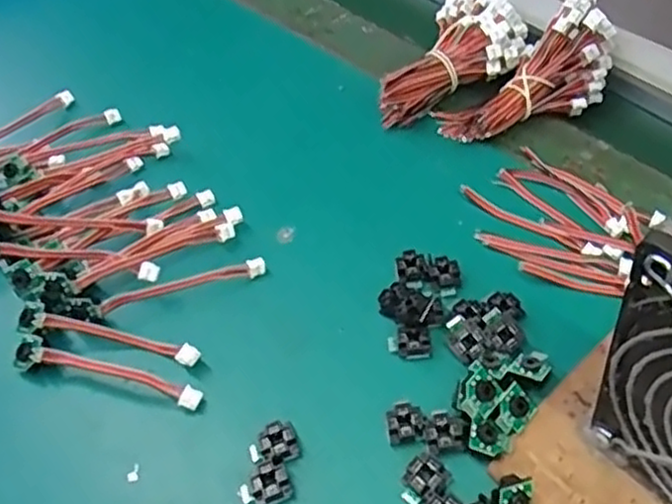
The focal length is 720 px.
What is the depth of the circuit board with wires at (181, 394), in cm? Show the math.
Edges: (15, 350), (203, 396)
Physical size ~ 8.3 cm
Size in pixels = sqrt((203 - 15)**2 + (396 - 350)**2) = 194 px
Depth = focal length * physical size / size in pixels = 720 * 8.3 / 194 = 30.8 cm
